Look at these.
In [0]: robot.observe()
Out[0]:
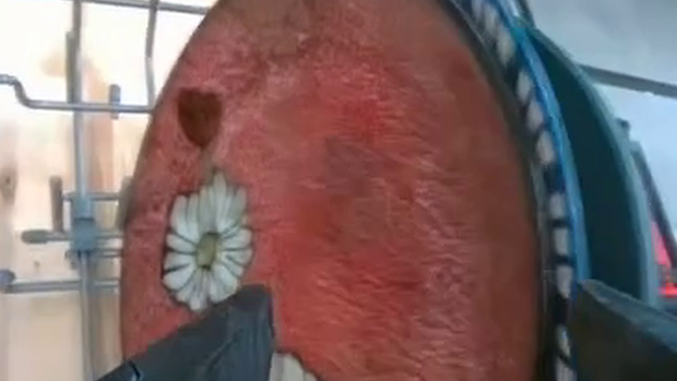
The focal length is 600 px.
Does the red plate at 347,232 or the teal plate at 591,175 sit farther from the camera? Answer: the red plate
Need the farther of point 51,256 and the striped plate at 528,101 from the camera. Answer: point 51,256
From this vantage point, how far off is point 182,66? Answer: 261 mm
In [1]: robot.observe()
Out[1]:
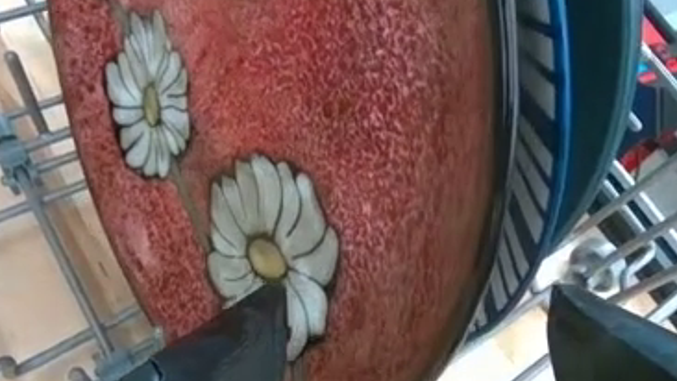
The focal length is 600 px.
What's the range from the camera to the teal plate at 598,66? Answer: 109 mm
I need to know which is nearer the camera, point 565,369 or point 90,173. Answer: point 565,369
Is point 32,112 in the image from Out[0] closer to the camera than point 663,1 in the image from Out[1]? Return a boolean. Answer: true
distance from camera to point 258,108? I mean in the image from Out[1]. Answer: 172 mm
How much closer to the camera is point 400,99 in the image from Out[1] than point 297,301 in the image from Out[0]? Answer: 79 mm
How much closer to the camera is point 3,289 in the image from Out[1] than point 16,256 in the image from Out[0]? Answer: 42 mm
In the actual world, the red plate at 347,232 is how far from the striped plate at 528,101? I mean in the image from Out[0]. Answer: 82 mm
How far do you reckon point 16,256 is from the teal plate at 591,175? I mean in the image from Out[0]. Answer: 259 mm
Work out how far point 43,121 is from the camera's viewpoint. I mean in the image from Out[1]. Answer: 272 mm
